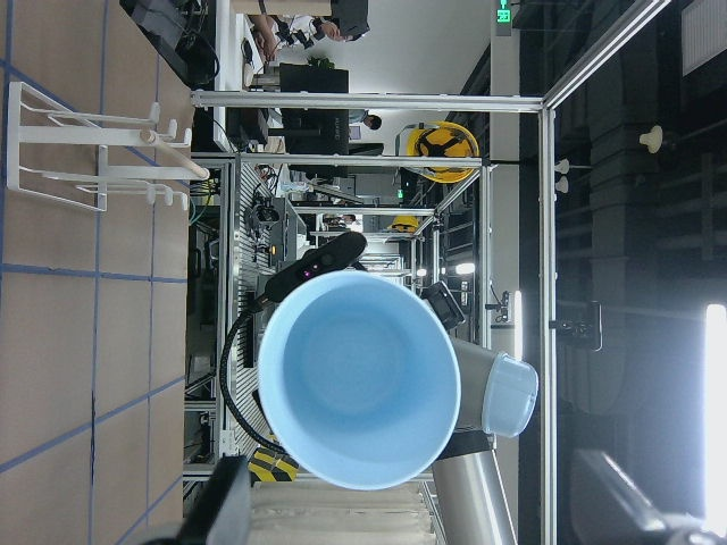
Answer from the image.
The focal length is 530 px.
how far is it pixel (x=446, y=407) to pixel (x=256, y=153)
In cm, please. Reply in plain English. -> The distance separating pixel (x=446, y=407) and pixel (x=256, y=153) is roughly 185.9 centimeters.
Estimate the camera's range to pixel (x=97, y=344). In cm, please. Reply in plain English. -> In camera coordinates, pixel (x=97, y=344) has a depth of 85.6 centimeters.
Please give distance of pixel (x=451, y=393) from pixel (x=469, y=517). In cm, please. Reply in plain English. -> The straight-line distance between pixel (x=451, y=393) and pixel (x=469, y=517) is 41.2 centimeters.
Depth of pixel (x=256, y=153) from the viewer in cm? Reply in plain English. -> Pixel (x=256, y=153) lies at roughly 193.0 centimeters from the camera.
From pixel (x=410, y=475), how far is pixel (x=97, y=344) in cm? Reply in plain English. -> Between pixel (x=410, y=475) and pixel (x=97, y=344), the distance is 82.1 centimeters.
